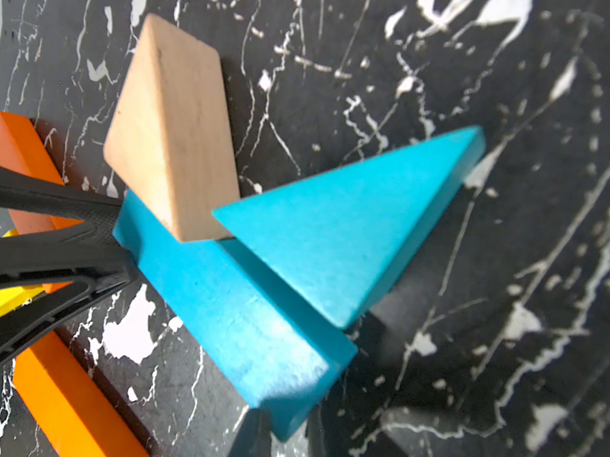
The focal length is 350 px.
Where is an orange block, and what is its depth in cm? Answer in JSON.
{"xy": [104, 456], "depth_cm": 13.6}
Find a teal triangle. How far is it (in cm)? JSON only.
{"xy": [337, 229], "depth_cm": 6.5}
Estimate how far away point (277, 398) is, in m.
0.084
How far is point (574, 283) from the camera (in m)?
0.071
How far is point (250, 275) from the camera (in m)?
0.088
